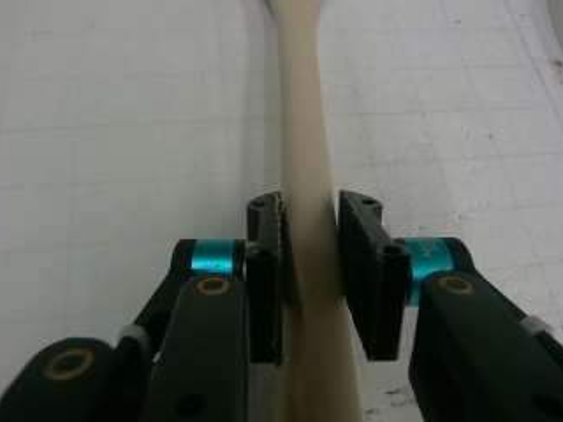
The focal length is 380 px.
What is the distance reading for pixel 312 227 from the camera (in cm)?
9.6

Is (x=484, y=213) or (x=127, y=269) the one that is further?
(x=484, y=213)

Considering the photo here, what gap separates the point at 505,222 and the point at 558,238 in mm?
18

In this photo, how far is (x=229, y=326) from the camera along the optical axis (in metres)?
0.054

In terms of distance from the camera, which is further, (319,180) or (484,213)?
(484,213)

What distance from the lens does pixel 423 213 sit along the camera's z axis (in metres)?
0.125

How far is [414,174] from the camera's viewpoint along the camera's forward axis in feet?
0.426

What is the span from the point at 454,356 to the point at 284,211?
0.187 ft

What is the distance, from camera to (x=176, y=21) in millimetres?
141

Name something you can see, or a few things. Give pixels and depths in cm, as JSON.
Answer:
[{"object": "handle", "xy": [305, 132], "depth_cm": 11.6}]

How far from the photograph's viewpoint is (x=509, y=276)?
121 mm

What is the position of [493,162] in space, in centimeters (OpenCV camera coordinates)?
(7.4, -1.7, 13.6)

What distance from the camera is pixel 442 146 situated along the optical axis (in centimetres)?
13.5

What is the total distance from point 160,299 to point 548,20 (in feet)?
0.638

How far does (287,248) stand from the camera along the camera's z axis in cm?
9.5

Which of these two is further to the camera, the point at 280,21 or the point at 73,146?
the point at 280,21

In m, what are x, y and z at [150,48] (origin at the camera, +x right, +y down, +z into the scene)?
(-0.047, -0.058, 0.135)

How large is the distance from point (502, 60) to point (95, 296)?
170 millimetres
